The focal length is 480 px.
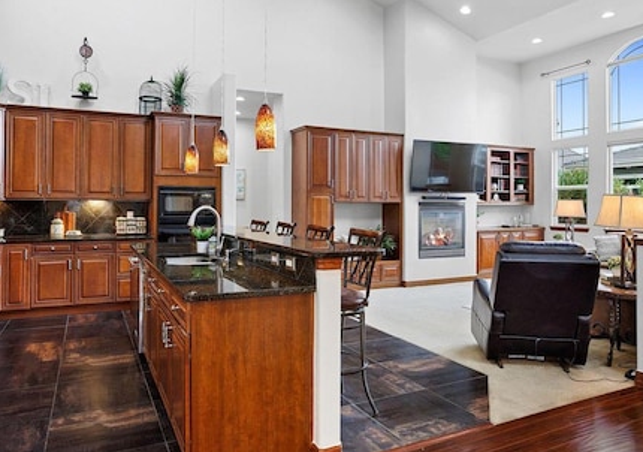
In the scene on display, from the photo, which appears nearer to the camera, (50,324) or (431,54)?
(50,324)

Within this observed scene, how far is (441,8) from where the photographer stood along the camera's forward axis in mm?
7751

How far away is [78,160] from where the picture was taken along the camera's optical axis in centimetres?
569

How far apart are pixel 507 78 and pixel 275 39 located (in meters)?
5.19

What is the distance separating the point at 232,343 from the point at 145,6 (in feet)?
19.0

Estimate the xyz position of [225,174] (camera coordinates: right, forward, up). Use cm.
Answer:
(-125, 610, 66)

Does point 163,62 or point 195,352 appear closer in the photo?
point 195,352

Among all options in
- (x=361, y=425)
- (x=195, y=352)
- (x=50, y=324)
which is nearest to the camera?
(x=195, y=352)

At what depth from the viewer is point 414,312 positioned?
5.88m

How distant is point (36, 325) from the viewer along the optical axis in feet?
16.3

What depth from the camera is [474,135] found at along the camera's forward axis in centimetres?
877

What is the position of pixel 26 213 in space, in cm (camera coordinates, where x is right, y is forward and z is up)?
(-366, 580, 16)

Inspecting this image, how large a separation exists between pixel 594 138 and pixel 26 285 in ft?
29.7

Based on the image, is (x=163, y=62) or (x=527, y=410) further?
(x=163, y=62)

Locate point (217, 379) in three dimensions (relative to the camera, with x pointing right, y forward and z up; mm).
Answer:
(-473, 2149, -695)

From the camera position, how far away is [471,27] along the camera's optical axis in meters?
8.17

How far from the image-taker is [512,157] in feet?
30.9

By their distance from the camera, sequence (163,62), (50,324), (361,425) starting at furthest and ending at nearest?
(163,62) → (50,324) → (361,425)

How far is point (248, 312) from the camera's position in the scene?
220 centimetres

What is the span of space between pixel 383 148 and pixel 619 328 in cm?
425

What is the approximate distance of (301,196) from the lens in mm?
7162

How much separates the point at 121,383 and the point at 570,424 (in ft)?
9.64

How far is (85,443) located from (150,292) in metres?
1.02
